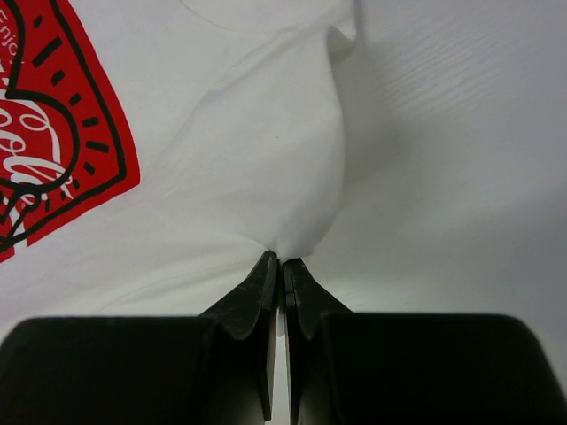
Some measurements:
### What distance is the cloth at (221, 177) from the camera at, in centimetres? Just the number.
23.2

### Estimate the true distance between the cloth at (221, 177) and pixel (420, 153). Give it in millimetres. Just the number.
124

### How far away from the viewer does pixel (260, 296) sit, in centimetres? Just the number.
9.3

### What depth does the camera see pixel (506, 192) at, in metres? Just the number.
0.188

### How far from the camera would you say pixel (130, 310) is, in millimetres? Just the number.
277

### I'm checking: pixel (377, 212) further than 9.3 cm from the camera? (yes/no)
yes

